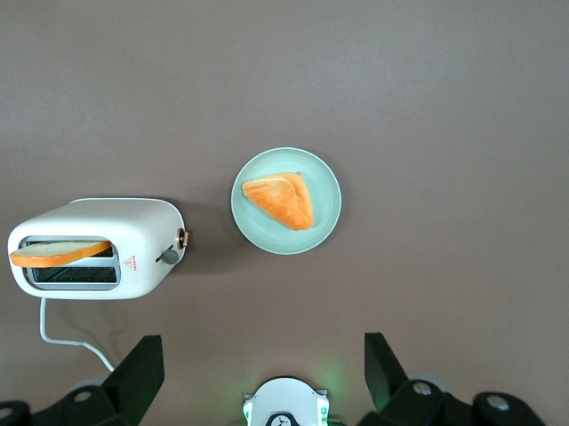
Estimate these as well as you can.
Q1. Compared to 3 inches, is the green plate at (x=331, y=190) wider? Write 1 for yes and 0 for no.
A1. 1

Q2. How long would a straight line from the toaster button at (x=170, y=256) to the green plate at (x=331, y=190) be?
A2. 11.7 inches

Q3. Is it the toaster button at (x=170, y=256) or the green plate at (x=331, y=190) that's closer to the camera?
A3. the toaster button

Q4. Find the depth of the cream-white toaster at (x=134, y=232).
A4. 19.7 inches

